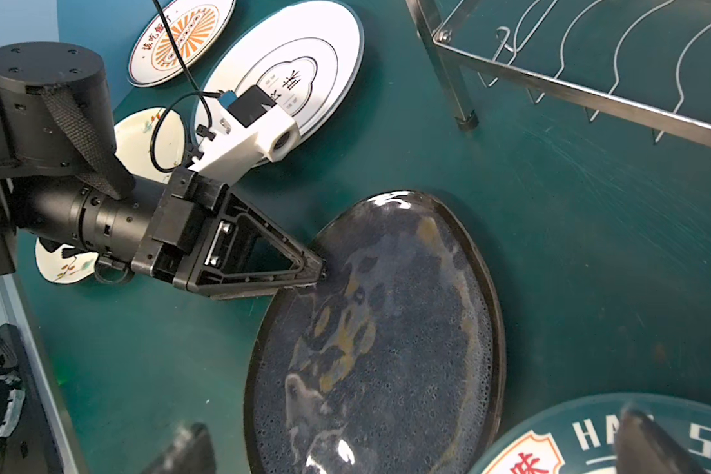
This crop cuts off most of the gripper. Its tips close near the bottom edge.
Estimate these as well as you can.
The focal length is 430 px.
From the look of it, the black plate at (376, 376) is 271 millimetres from the camera.
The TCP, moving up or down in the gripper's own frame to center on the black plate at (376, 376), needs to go 124 millimetres down.
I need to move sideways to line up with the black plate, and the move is 16 millimetres left.
